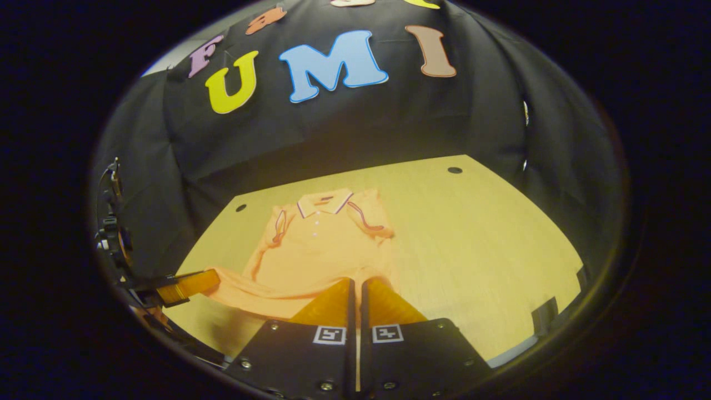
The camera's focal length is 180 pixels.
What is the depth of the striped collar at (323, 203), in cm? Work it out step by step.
Real span ≈ 15.6 cm
Endpoints: (298, 208), (348, 199)
Span in pixels = √((348 - 298)² + (208 - 199)²) = 51 px
Depth = focal length · real span / span in pixels = 180 · 15.6 / 51 = 55.1 cm
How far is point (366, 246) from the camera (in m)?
0.354
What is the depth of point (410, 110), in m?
0.532
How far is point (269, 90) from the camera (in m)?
0.471
